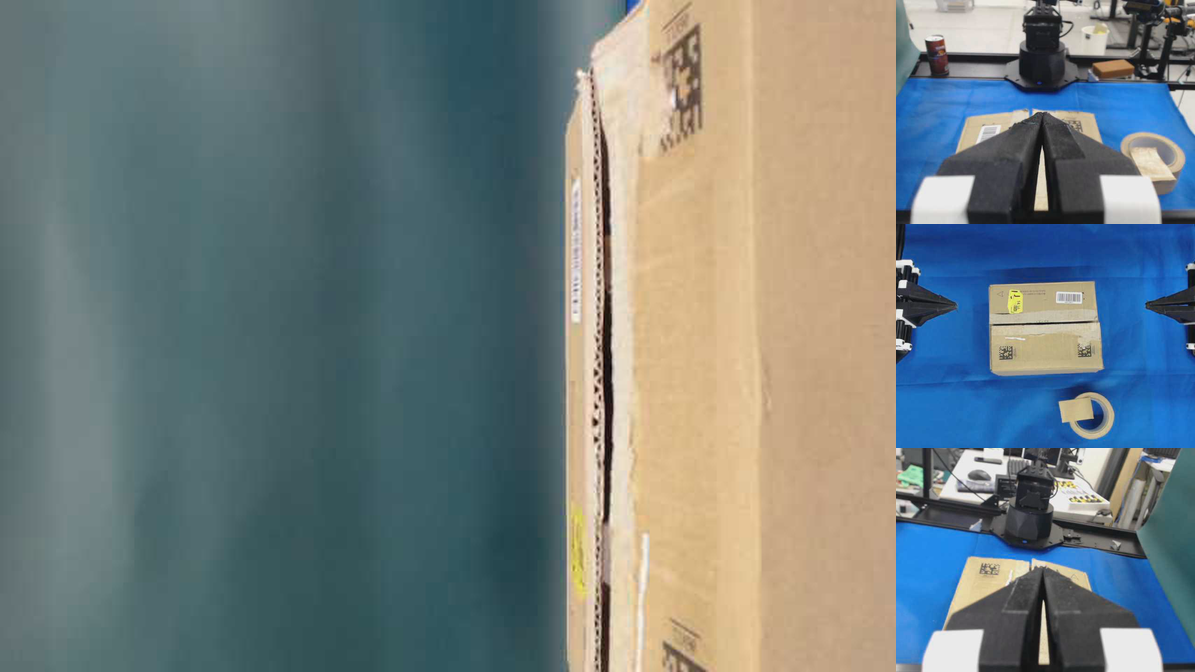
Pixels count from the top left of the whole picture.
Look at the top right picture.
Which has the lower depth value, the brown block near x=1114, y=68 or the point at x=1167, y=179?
the point at x=1167, y=179
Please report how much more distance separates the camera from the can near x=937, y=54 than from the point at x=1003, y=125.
14.6 inches
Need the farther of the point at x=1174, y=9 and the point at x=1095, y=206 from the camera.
the point at x=1174, y=9
